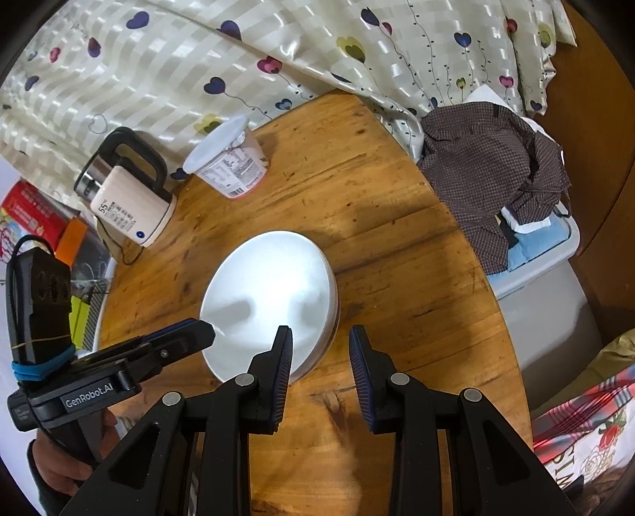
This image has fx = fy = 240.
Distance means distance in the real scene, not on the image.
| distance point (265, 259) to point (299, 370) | 0.09 m |
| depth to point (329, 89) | 0.42 m |
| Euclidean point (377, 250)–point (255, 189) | 0.22 m |
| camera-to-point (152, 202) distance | 0.41 m |
